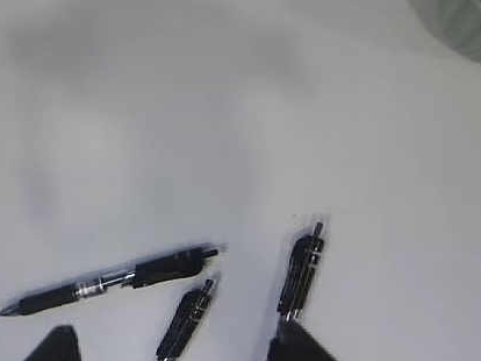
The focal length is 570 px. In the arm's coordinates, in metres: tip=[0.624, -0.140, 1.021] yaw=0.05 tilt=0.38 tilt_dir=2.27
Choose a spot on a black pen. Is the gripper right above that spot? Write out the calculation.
Black pen: at (308, 248)
Where the gripper would land: (252, 215)
Error right in the image ≈ 0.033 m
Error up in the image ≈ -0.018 m
Image right, in the arm's axes = (cos(yaw), sin(yaw)) = (cos(0.05), sin(0.05)) = (0.999, 0.050)
Image up, in the arm's axes = (-sin(yaw), cos(yaw)) = (-0.050, 0.999)
Move = error right · image right + error up · image up = 0.033 · (0.999, 0.050) + (-0.018) · (-0.050, 0.999) = (0.034, -0.016) m
New position = tip + move = (0.624, -0.140) + (0.034, -0.016) = (0.658, -0.156) m
Distance to move = √(0.034² + (-0.016)²) = 0.038 m
Lined up (within 0.02 m)? 0.038 ≥ 0.02, so no
